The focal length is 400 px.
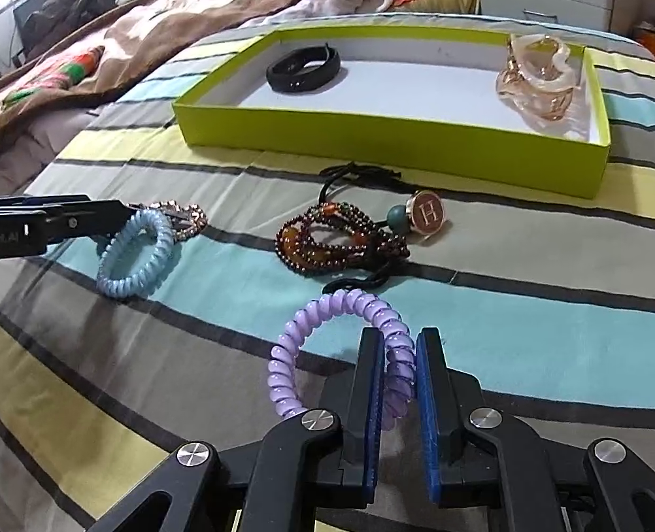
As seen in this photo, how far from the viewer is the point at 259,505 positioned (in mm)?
59

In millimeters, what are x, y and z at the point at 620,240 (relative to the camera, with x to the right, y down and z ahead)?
(134, -10, 150)

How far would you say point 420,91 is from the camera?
0.261 metres

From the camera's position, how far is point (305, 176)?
222 millimetres

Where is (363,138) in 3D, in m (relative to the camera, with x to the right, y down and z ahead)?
(0.018, -0.067, 0.205)

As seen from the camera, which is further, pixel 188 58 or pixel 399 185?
pixel 188 58

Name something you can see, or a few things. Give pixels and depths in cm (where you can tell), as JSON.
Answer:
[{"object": "striped cloth table", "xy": [595, 325], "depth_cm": 12.9}, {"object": "purple spiral coil bracelet", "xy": [327, 344]}]

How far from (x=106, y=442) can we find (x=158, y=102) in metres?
0.326

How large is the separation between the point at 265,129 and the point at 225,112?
3.0 cm

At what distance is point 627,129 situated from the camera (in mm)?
199

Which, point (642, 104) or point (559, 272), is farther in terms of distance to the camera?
point (642, 104)

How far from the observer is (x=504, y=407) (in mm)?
121

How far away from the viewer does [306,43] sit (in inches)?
12.90

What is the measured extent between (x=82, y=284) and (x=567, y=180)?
0.884 feet

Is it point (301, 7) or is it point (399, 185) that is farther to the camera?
point (301, 7)

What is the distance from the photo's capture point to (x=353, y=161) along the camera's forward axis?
0.222 metres

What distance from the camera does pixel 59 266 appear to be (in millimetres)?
220

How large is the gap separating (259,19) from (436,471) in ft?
2.681
